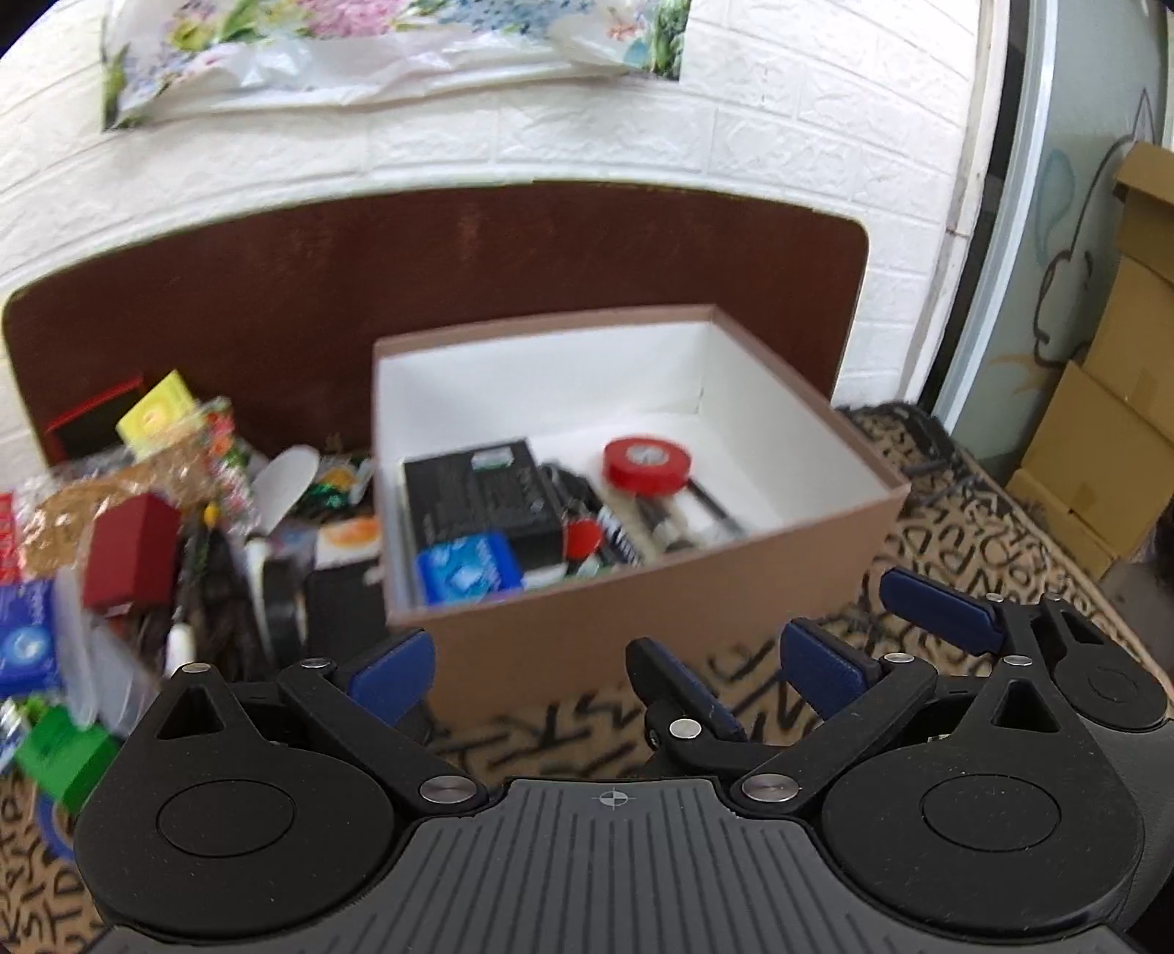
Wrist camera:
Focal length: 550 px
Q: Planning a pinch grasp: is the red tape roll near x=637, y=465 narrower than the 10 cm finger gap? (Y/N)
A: Y
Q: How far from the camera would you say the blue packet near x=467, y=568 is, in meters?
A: ~0.316 m
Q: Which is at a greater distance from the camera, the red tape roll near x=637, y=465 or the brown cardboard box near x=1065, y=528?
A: the brown cardboard box
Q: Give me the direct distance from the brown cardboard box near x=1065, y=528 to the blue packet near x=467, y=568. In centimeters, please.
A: ~121.5 cm
